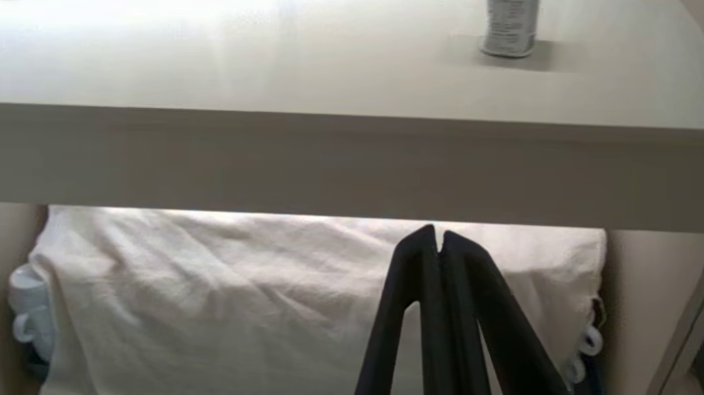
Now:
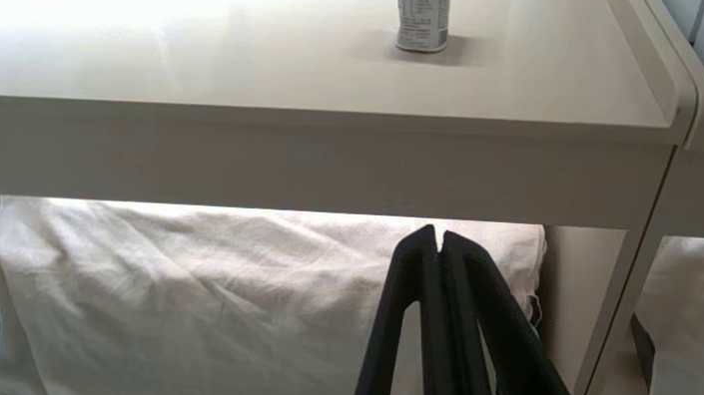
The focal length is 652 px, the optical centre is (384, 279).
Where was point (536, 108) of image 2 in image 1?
[638, 113]
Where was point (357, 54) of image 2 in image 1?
[445, 59]
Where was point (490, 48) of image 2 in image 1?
[578, 52]
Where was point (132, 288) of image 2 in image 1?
[190, 296]
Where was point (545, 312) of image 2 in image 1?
[610, 316]
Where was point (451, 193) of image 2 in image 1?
[537, 200]
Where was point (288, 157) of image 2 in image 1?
[383, 165]
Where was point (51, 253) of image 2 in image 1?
[107, 262]
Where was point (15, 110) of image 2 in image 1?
[106, 120]
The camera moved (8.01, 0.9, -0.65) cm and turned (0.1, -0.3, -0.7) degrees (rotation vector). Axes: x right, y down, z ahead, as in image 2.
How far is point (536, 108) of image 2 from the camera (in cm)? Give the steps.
Same point in image 1: (638, 113)
Lens distortion: small
With the camera's turn undone = (638, 113) rotated by (-0.1, 0.3, 0.7) degrees = (644, 117)
Shift in x = 644 - 536 = 108 px
Pixels from centre = 644 - 384 = 260 px
Depth = (focal length * move right - pixels from centre * move ahead) / shift = (652 * 8.01 - 260 * (-0.65)) / 108 = (5222.52 - (-169)) / 108 = 5391.52 / 108 = 49.9 cm
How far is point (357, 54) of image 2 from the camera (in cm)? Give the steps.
Same point in image 1: (445, 59)
Lens distortion: small
With the camera's turn undone = (445, 59) rotated by (-0.1, 0.3, 0.7) degrees = (451, 61)
Shift in x = 451 - 357 = 94 px
Pixels from centre = 451 - 384 = 67 px
Depth = (focal length * move right - pixels from centre * move ahead) / shift = (652 * 8.01 - 67 * (-0.65)) / 94 = (5222.52 - (-43.55)) / 94 = 5266.07 / 94 = 56.0 cm
